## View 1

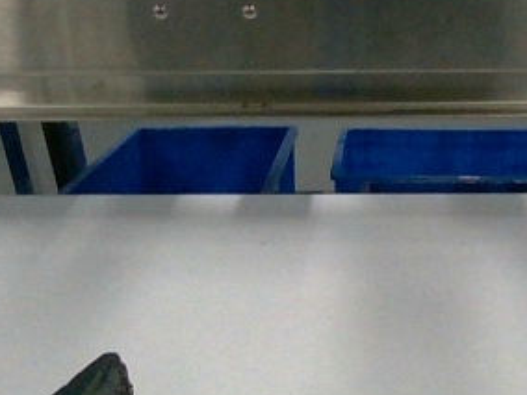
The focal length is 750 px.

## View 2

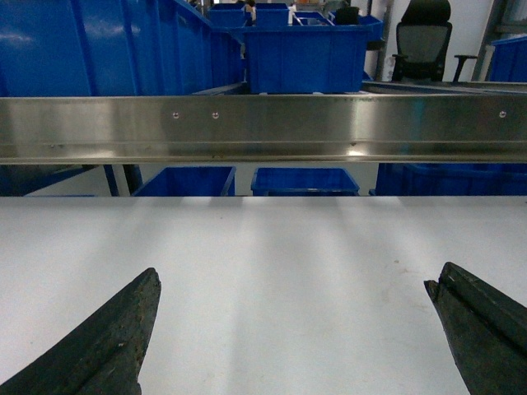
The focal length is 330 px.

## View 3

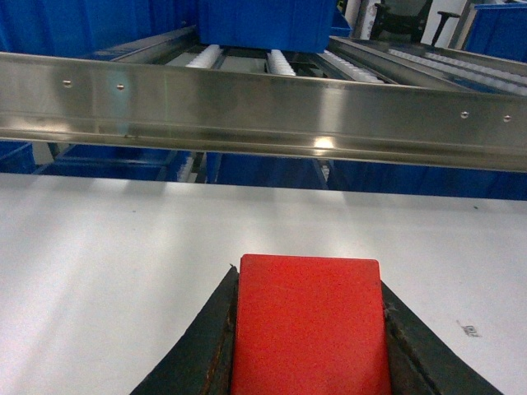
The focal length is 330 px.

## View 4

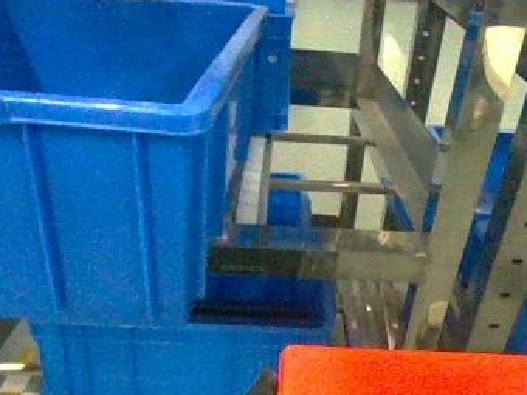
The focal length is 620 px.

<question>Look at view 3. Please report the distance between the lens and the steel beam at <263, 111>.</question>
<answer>~39.7 cm</answer>
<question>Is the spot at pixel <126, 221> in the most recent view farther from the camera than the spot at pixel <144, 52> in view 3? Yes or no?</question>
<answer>No</answer>
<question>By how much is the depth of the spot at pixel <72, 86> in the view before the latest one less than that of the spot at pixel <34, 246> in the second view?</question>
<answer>9.8 cm</answer>
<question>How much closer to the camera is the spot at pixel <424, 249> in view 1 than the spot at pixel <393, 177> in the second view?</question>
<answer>50.3 cm</answer>
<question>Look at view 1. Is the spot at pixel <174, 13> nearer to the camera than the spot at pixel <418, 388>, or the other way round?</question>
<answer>The spot at pixel <418, 388></answer>
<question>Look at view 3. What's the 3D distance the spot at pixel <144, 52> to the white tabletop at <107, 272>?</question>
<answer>~34.5 cm</answer>
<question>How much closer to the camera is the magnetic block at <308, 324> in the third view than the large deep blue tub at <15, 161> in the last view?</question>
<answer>32.9 cm</answer>
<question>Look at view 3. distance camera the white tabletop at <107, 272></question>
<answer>~36.3 cm</answer>
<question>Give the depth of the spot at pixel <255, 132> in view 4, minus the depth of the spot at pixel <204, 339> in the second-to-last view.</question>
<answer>82.7 cm</answer>
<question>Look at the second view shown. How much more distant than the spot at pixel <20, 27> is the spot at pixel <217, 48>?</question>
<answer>~43.5 cm</answer>
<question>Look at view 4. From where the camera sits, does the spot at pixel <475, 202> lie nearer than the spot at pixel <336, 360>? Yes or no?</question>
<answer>No</answer>
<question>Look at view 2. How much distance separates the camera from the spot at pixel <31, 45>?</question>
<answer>~45.2 cm</answer>
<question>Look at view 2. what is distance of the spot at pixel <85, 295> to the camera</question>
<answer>~38.4 cm</answer>
